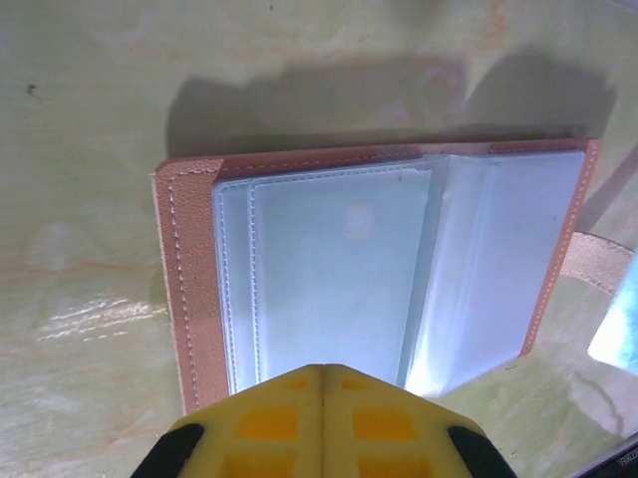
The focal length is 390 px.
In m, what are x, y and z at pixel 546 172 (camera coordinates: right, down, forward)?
(0.078, -0.023, 0.133)

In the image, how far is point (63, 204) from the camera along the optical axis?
3.32 inches

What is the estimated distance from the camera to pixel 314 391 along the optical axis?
7.6 centimetres

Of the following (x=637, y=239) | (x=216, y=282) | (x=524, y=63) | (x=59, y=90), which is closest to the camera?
(x=59, y=90)

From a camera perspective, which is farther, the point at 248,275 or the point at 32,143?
the point at 248,275

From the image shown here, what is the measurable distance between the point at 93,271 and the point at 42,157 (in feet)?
0.092

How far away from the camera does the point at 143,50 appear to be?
79mm

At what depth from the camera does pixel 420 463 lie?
5.8 centimetres

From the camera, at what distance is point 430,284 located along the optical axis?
0.131 m

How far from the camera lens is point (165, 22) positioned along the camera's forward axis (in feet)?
0.260

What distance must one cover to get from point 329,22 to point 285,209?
4.6 centimetres

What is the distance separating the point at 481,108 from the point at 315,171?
0.064m

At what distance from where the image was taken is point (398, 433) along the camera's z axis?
6.4cm

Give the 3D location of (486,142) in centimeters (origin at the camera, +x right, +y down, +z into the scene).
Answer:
(5.4, -3.1, 12.5)

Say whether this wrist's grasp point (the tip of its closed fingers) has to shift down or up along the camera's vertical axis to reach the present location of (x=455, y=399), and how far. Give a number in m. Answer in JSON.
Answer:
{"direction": "down", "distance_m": 0.050}

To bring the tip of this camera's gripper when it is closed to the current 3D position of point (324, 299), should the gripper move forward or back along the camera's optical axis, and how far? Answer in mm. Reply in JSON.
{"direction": "forward", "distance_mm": 18}

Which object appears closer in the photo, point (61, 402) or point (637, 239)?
point (61, 402)

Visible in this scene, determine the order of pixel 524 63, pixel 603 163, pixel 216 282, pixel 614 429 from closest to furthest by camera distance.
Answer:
1. pixel 216 282
2. pixel 524 63
3. pixel 603 163
4. pixel 614 429

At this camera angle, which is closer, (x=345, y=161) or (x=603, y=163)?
(x=345, y=161)

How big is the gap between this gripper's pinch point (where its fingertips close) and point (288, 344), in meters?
0.022

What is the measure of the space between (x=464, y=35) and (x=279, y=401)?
108 mm

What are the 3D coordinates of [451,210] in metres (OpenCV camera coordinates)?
(0.041, -0.009, 0.122)

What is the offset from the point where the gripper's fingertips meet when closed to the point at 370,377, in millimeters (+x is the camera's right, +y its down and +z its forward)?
(10, 0, -13)

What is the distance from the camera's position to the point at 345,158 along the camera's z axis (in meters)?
0.104

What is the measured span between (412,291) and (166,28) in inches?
3.89

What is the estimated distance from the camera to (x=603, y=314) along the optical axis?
0.743 ft

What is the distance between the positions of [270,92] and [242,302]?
5.4 centimetres
